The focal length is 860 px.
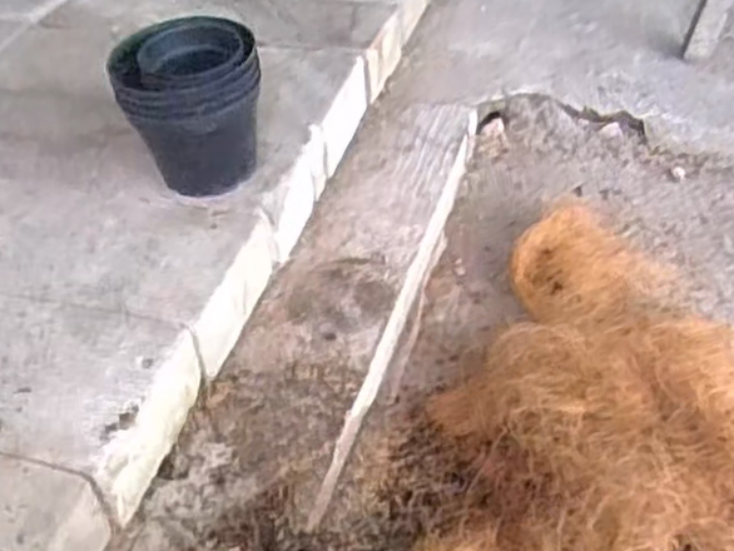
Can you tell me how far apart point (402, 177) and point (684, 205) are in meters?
0.414

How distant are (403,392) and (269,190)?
30.7 cm

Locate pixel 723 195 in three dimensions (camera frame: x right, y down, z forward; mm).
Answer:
(523, -117, 1268)

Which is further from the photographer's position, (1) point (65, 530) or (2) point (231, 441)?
(2) point (231, 441)

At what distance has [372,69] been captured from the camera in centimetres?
137.6

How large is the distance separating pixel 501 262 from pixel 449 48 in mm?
508

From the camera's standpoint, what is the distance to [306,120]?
1.225 meters

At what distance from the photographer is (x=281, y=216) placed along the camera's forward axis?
1115 millimetres

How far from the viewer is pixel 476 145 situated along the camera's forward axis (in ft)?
4.593

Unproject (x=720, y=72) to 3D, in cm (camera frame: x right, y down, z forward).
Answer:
(58.3, -33.5, 142.9)

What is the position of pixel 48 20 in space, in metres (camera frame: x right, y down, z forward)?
(-0.567, -0.453, 1.542)

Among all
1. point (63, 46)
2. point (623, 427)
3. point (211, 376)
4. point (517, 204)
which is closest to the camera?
point (623, 427)

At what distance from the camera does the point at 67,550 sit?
776 mm

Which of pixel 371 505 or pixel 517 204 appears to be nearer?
pixel 371 505

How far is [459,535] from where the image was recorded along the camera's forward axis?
0.866 metres

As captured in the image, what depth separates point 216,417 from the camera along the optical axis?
96.3 cm

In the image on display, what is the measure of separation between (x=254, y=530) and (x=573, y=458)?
32.3 centimetres

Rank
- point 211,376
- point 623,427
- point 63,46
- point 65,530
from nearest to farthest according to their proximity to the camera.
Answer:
point 65,530
point 623,427
point 211,376
point 63,46

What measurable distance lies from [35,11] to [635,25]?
1.083 meters

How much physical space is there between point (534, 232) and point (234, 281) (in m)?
0.424

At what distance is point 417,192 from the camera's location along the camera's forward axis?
1.246 meters

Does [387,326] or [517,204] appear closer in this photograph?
[387,326]

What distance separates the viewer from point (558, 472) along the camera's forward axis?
854mm
